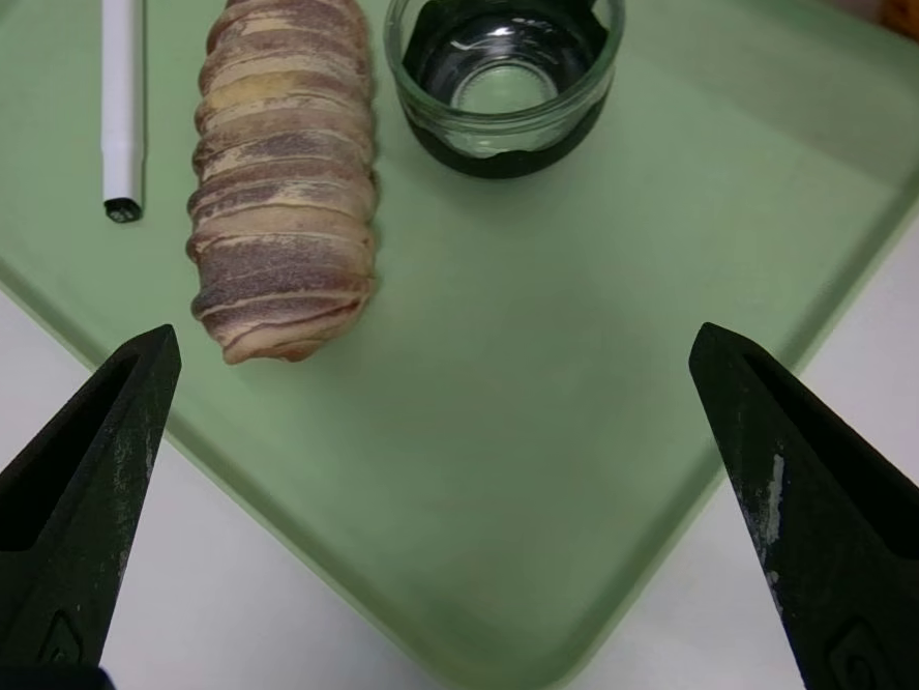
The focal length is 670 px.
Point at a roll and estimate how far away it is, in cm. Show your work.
Location: (284, 175)
Endpoints: (198, 181), (376, 181)
Size in the image = 376 - 198 = 178 px
True size: about 6.4 cm
Distance from the camera = focal length * true size / size in the image = 670 * 6.4 / 178 = 24.1 cm
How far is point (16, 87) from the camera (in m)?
0.32
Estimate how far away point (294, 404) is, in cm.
25.6
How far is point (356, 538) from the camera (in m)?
0.24
